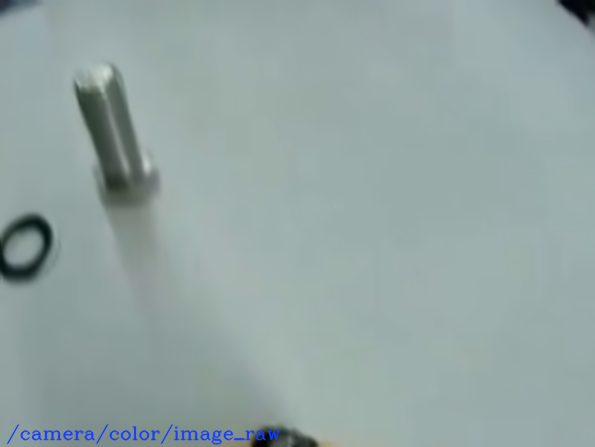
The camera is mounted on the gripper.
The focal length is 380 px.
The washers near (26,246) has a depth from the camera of 149 mm.
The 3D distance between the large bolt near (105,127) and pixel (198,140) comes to 66 mm.
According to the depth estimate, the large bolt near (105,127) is 135 mm from the camera.
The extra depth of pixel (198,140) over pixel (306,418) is 67 mm.
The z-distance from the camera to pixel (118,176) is 159 mm.
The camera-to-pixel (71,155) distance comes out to 182 mm.
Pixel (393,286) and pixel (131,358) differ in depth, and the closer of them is pixel (131,358).
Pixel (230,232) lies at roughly 169 mm from the camera.
